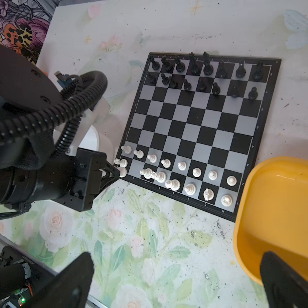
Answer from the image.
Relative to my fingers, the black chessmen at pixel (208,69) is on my right.
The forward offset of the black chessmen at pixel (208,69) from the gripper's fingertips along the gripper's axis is 324 millimetres.
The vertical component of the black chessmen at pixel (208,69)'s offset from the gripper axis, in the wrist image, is 88 millimetres up.
